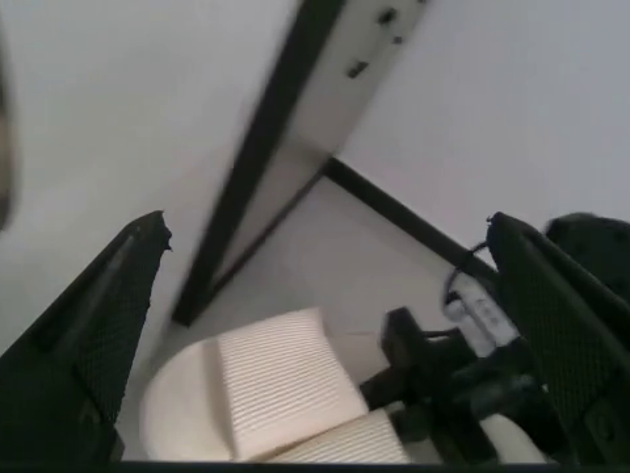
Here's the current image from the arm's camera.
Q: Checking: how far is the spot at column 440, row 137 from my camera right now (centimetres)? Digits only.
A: 124.8
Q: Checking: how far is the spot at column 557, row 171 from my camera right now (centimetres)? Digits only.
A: 117.0
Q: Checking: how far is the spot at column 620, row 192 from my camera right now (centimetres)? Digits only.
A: 113.5
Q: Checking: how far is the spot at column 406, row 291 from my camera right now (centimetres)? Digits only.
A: 120.7
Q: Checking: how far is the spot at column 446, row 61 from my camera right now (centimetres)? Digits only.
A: 115.4
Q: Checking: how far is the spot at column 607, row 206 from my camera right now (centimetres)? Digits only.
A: 115.3
